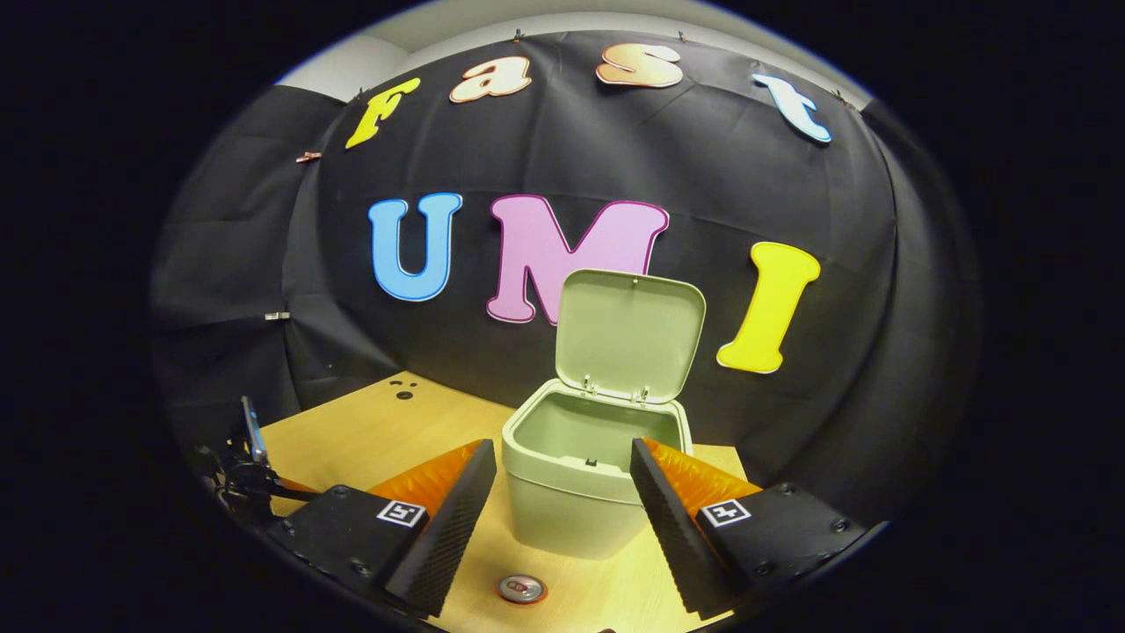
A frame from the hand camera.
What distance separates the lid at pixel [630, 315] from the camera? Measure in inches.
The camera sees the lid at pixel [630, 315] at a depth of 13.8 in.
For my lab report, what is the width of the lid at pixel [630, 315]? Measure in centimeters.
The width across the lid at pixel [630, 315] works out to 18.7 cm.
